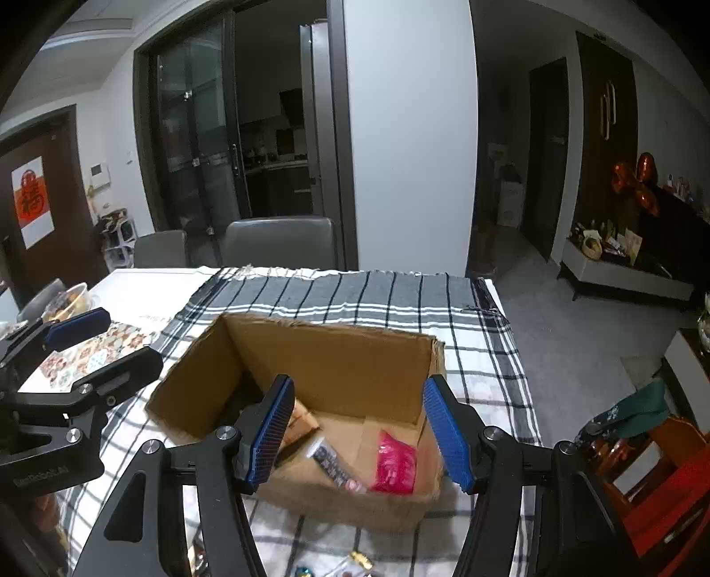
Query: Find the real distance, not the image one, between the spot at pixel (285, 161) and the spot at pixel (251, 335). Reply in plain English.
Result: Looks like 3598 mm.
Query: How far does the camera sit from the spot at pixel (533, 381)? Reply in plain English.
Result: Roughly 1171 mm from the viewpoint.
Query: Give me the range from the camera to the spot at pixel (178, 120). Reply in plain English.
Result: 1199 mm.
